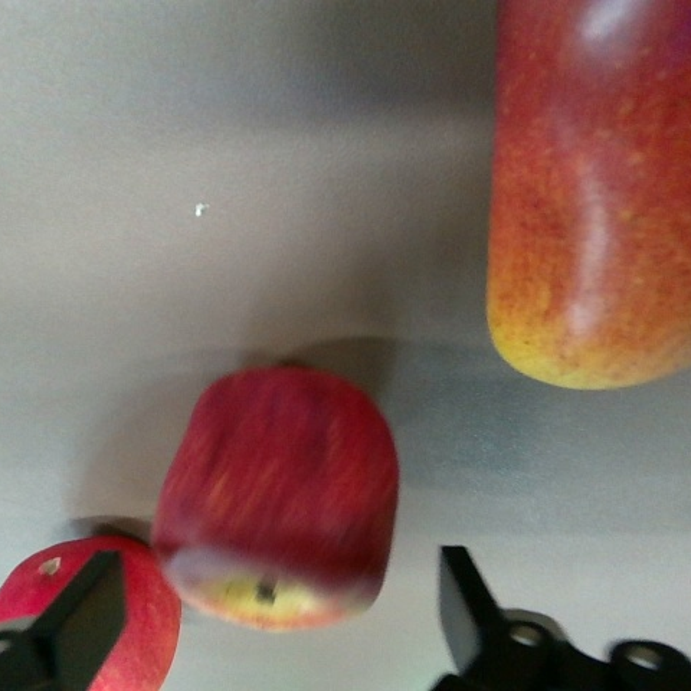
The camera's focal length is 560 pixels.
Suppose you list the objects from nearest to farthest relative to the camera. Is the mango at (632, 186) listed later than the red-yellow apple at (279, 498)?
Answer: No.
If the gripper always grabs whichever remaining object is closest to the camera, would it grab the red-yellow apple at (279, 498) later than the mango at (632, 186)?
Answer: Yes.
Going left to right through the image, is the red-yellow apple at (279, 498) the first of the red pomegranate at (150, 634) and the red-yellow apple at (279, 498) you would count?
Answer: No.
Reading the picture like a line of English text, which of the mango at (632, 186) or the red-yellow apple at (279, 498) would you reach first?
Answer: The red-yellow apple.
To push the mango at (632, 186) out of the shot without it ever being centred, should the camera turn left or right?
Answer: Left.
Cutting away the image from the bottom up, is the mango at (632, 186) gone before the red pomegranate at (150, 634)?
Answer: No.
